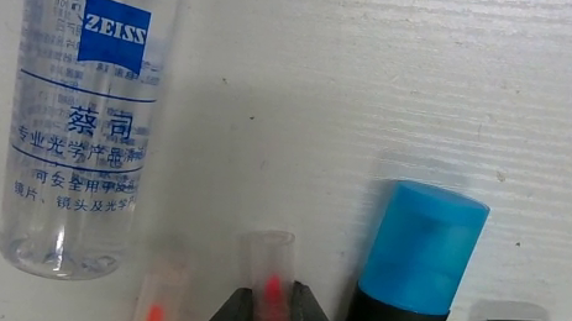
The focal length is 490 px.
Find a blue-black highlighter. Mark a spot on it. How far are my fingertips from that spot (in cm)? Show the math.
Where the fingertips would meet: pixel (274, 297), depth: about 14.9 cm
Blue-black highlighter: pixel (430, 227), depth: about 12.7 cm
Ahead = object depth - fingertip depth = 12.7 - 14.9 = -2.2 cm
Right of the fingertips: about 4.1 cm
Down from the fingertips: about -2.1 cm
Total distance = sqrt(ahead^2 + right^2 + down^2) = sqrt((-2.2)^2 + 4.1^2 + (-2.1)^2) = 5.1 cm
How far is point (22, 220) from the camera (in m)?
0.116
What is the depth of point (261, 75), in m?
0.130
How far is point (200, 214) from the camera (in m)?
0.143
